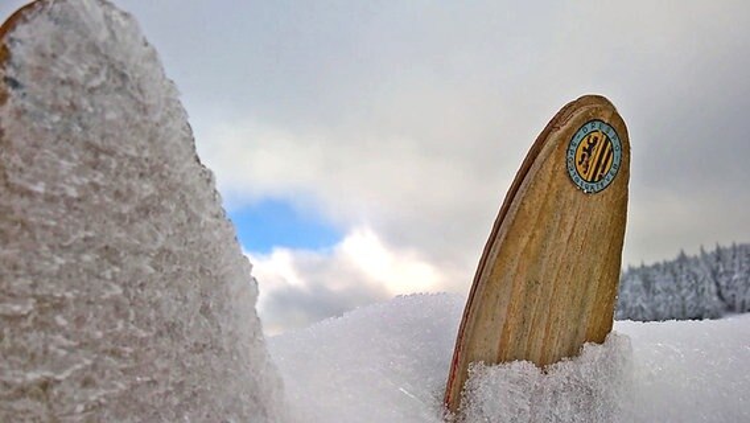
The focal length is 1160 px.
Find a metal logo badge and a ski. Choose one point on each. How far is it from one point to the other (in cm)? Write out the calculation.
Metal logo badge: at (594, 156), depth ≈ 64.8 cm
Ski: at (552, 249), depth ≈ 63.8 cm
Offset in the image plane ≈ 5.7 cm
Depth offset = 64.8 − 63.8 = 1.0 cm
Distance = √(offset in the image plane² + depth offset²) = √(5.7² + 1.0²) = 5.8 cm
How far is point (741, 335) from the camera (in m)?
0.725
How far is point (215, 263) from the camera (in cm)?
50.7
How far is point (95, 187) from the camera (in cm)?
47.5
